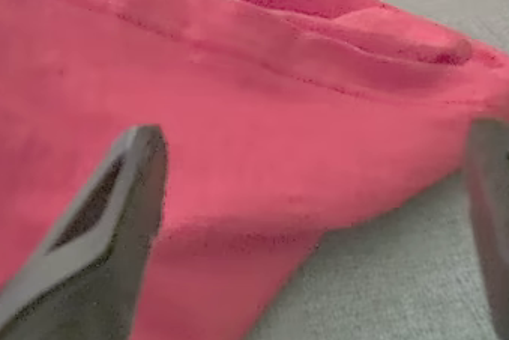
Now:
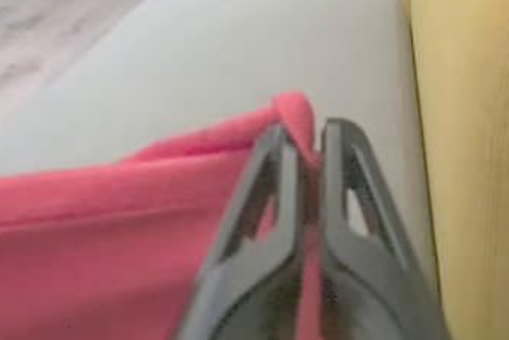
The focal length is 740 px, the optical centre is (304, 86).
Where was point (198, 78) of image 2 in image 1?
out of view
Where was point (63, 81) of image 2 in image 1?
out of view
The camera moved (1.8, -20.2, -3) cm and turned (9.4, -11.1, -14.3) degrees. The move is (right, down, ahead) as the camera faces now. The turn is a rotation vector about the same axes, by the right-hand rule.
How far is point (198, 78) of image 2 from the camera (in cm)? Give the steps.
In image 1: out of view, so can't triangulate
Depth ≈ 105.6 cm
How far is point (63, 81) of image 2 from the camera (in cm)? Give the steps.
In image 1: out of view, so can't triangulate
Depth ≈ 108.2 cm
